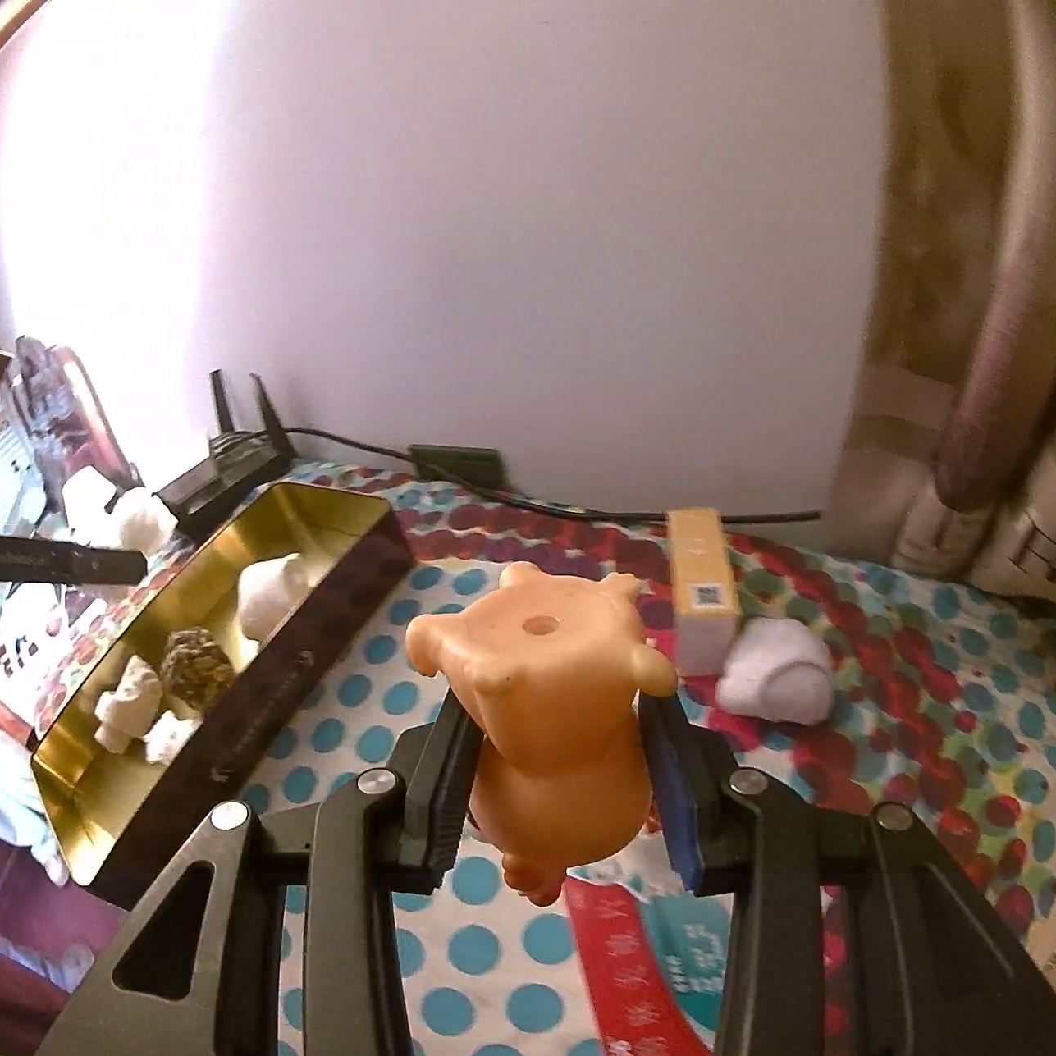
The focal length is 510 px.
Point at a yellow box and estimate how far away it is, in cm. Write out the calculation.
Location: (700, 591)
Opposite edges: (672, 594), (737, 590)
Span in pixels = sqrt((737 - 672)^2 + (594 - 590)^2) = 65 px
Actual span ≈ 3.3 cm
Distance = focal length * actual span / span in pixels = 510 * 3.3 / 65 = 25.9 cm
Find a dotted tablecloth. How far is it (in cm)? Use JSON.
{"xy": [367, 697], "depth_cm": 28.1}
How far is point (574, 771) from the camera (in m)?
0.093
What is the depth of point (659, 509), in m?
0.375
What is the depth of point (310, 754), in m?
0.253
